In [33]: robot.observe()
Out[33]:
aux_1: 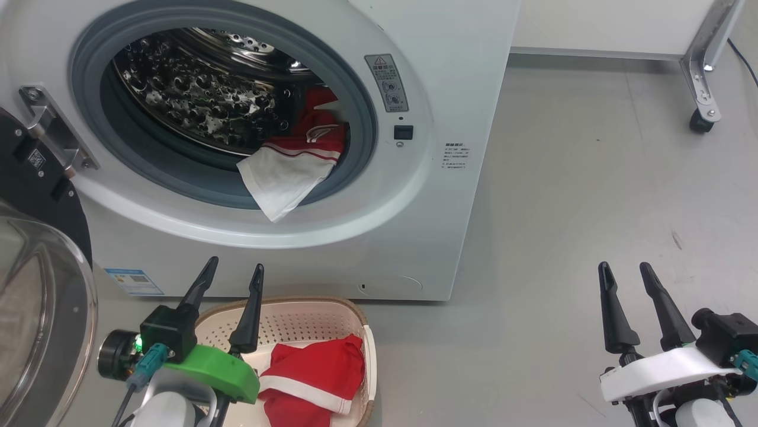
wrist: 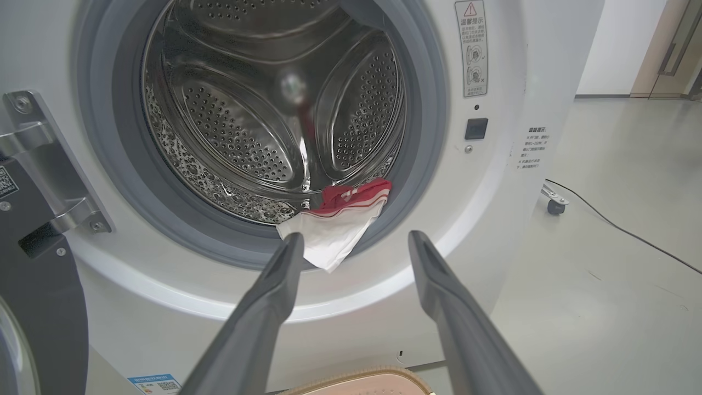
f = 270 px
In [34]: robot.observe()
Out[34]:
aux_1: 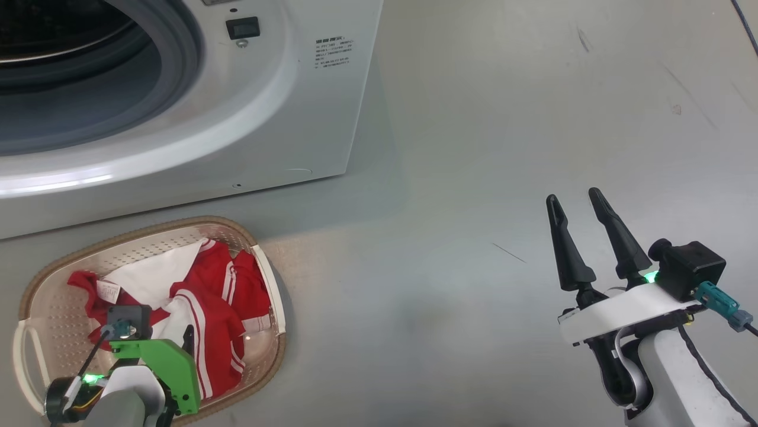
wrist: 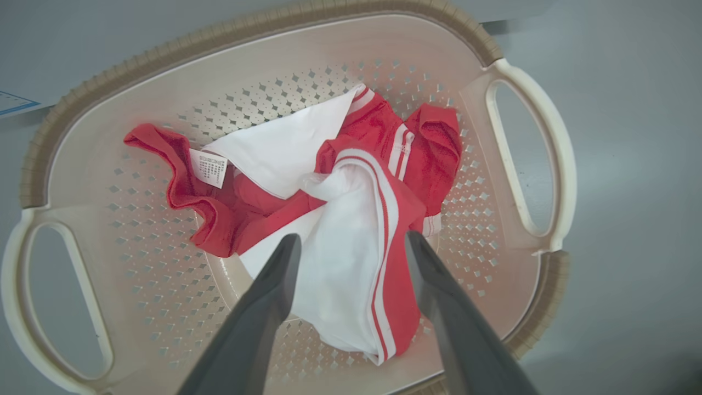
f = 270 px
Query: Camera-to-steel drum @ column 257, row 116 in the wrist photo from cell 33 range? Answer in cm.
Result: Around 52.3 centimeters
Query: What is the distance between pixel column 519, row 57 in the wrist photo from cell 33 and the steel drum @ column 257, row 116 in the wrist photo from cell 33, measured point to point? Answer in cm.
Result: Around 44.6 centimeters
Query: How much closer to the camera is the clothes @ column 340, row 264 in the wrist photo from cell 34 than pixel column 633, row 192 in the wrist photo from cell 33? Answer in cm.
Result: 86.8 centimeters
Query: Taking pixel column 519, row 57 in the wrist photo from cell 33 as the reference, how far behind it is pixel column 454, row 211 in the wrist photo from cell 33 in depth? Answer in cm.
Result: Around 8.8 centimeters
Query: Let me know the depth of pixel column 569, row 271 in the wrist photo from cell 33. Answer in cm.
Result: Around 67.9 centimeters
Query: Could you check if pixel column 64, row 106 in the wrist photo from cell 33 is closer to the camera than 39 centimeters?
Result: Yes
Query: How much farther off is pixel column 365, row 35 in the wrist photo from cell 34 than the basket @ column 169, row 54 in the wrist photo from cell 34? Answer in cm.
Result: Around 2.3 centimeters
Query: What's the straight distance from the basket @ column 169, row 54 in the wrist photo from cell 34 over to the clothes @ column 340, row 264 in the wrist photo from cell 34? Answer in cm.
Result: Around 14.0 centimeters
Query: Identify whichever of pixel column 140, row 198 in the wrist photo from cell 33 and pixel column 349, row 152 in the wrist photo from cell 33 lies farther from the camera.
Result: Pixel column 349, row 152 in the wrist photo from cell 33
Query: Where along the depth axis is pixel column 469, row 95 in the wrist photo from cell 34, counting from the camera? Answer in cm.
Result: Around 15.9 centimeters
